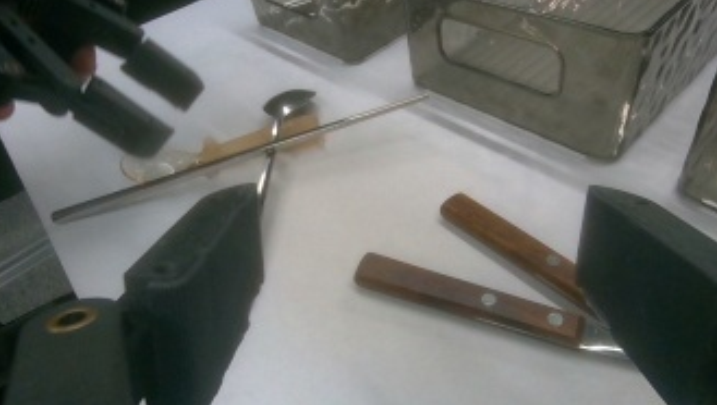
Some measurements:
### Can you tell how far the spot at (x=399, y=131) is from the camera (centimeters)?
30.3

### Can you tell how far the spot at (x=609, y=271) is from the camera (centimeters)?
8.8

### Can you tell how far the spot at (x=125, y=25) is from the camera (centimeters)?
25.8

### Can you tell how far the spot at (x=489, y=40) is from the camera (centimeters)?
28.0

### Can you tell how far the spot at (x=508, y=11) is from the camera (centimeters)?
23.5

